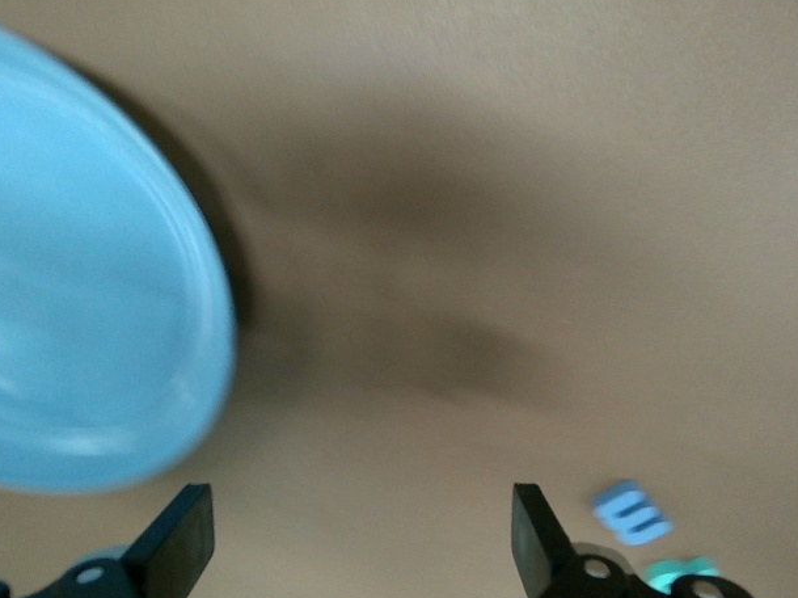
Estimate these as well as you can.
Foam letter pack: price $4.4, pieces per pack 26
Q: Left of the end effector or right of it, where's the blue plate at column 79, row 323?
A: Left.
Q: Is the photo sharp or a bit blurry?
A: The photo is a bit blurry, with soft edges and little fine detail.
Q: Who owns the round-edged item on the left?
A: Can't tell from the photo
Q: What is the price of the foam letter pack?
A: The foam letter pack costs $4.4.
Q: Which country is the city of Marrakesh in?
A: Morocco
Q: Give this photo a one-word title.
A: Tabletop
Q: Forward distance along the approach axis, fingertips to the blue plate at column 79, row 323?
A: 5.8 cm.
